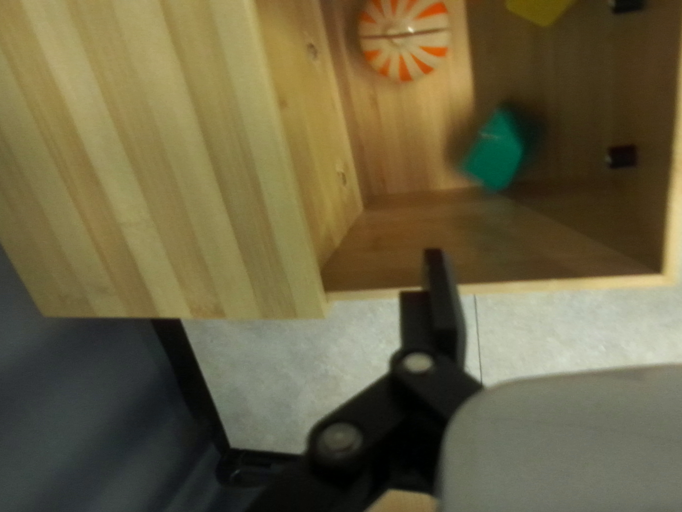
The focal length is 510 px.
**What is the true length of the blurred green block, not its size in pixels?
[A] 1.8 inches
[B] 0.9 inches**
[A]

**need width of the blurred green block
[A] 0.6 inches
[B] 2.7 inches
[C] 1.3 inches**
[C]

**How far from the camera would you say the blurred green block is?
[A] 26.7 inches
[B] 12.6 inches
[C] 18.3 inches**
[B]

